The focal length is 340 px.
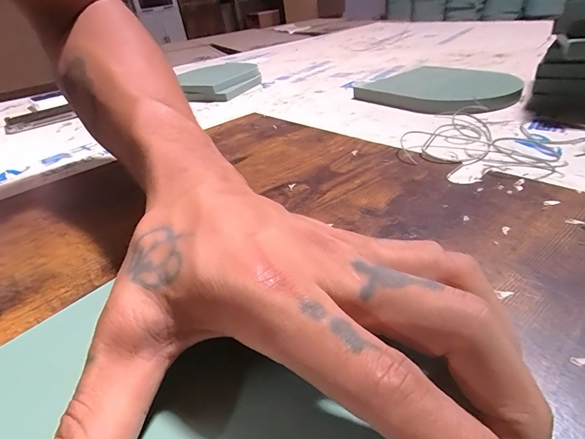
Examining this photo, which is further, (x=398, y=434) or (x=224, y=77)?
(x=224, y=77)

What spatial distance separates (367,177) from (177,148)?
15.2 centimetres

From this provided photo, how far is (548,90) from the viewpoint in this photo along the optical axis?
0.347 meters

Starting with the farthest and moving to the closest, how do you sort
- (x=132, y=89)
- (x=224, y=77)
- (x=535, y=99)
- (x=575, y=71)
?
(x=224, y=77) → (x=535, y=99) → (x=575, y=71) → (x=132, y=89)

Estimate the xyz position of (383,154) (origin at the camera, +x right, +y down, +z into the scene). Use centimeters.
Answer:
(8.0, -5.7, 30.3)

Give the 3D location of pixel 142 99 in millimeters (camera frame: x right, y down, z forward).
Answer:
(-88, -70, 202)

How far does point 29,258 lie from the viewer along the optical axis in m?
0.227

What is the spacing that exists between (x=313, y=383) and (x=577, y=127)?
0.343 metres

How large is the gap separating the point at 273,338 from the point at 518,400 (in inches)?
2.57

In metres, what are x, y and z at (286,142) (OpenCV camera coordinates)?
(-0.006, -0.079, 0.353)

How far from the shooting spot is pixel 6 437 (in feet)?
0.381

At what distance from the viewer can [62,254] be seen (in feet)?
0.749

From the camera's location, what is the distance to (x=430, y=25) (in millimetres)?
832

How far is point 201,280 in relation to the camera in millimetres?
104

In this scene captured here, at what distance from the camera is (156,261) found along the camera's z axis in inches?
4.67

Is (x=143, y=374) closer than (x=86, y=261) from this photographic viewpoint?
Yes

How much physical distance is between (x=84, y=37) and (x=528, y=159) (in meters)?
0.337

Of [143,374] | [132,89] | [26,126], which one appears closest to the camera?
[143,374]

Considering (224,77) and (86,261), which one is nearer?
(86,261)

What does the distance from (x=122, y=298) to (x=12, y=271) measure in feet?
0.525

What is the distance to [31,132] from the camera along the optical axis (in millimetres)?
494

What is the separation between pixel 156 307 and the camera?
4.40 inches

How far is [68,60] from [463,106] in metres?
0.347
